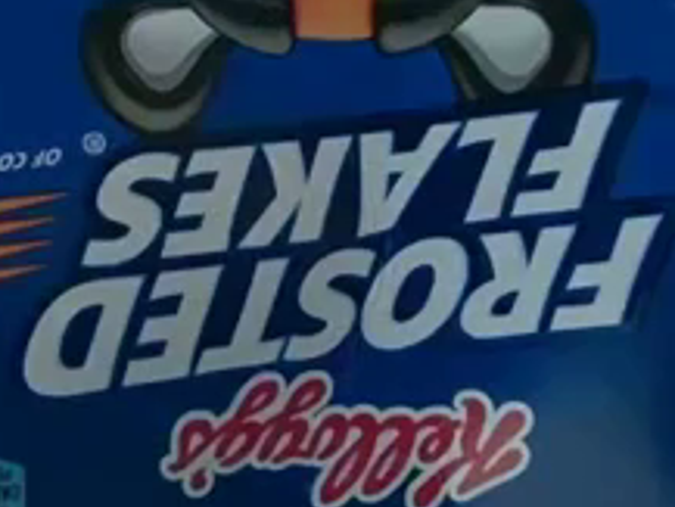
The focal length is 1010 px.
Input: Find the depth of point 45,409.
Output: Depth: 0.078 m.
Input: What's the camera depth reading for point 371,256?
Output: 0.082 m or so.
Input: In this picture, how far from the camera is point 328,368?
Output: Around 0.082 m.
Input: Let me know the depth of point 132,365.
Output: Its depth is about 0.079 m.
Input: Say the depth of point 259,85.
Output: The depth is 0.081 m.
